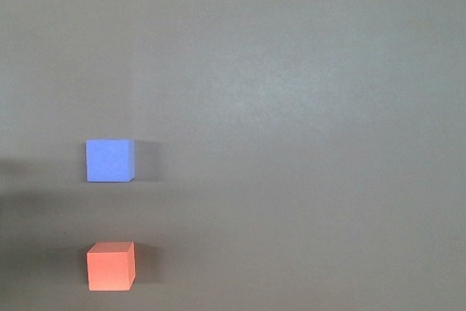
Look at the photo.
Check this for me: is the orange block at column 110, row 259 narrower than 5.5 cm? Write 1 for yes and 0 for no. 0
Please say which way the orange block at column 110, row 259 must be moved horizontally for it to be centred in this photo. right
